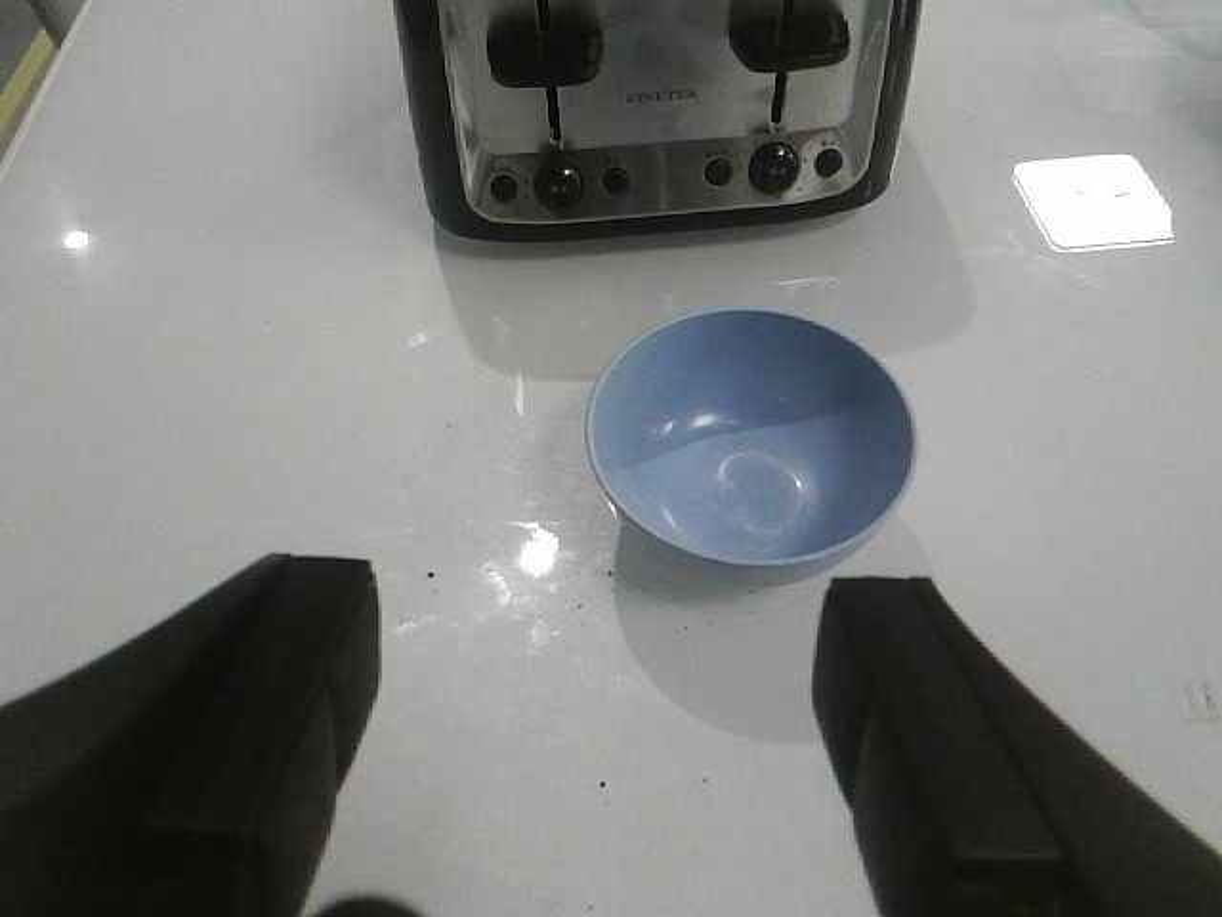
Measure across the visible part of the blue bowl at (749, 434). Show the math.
True size ≈ 13.2 cm
Edges: (588, 411), (912, 465)
Apparent size = √((912 − 588)² + (465 − 411)²) = 328 px
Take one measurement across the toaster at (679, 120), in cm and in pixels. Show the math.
True size ≈ 25.4 cm
Edges: (413, 120), (900, 120)
Apparent size = 900 − 413 = 487 px
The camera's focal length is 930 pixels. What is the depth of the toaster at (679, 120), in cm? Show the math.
Depth = focal length × true size / apparent size = 930 × 25.4 / 487 = 48.5 cm
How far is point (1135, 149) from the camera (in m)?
0.582
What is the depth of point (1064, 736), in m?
0.082
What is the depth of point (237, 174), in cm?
60.2
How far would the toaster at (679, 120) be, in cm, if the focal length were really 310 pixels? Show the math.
Depth = focal length × true size / apparent size = 310 × 25.4 / 487 = 16.2 cm
